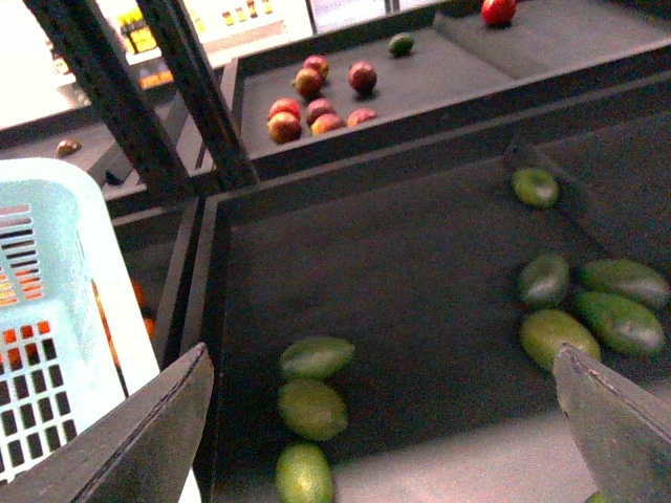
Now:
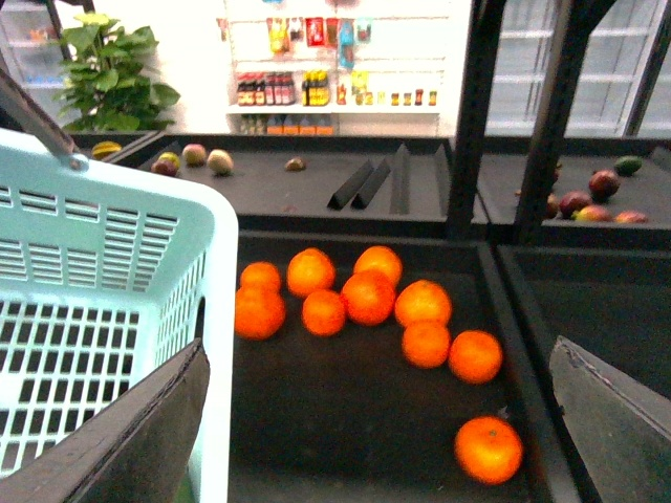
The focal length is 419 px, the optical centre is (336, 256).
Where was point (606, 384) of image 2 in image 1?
on the gripper
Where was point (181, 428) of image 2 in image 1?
on the gripper
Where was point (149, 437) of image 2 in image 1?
on the gripper
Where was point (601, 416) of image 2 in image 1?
on the gripper
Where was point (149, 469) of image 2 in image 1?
on the gripper
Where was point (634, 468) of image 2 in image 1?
on the gripper
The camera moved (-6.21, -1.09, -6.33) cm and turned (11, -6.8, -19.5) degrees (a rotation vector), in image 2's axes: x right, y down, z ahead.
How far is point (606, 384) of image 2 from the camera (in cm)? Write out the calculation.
Match in image 1: it moves with the camera, so can't triangulate
Estimated depth ≈ 8.1 cm
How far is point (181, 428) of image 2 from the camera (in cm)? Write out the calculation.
Match in image 1: it moves with the camera, so can't triangulate
Estimated depth ≈ 8.6 cm
